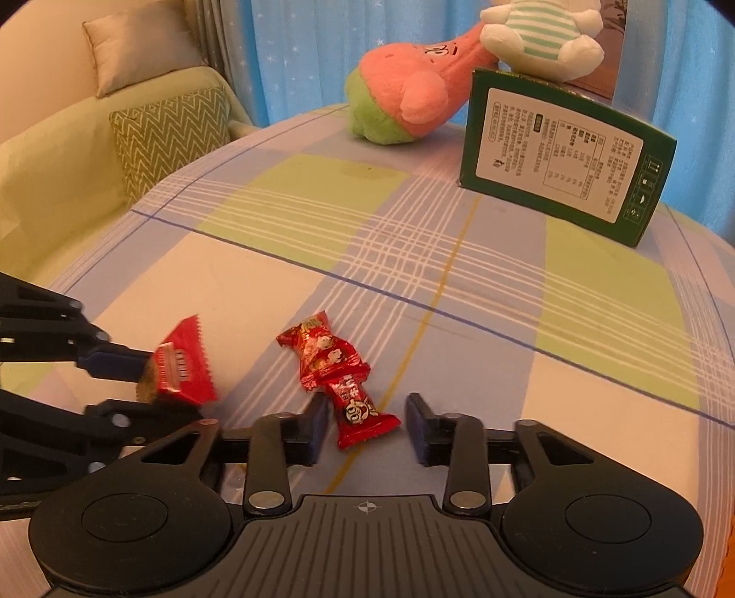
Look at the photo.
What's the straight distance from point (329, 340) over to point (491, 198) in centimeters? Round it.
23
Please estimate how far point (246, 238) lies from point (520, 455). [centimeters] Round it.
26
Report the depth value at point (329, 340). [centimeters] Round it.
17
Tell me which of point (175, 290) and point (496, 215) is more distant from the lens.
point (496, 215)
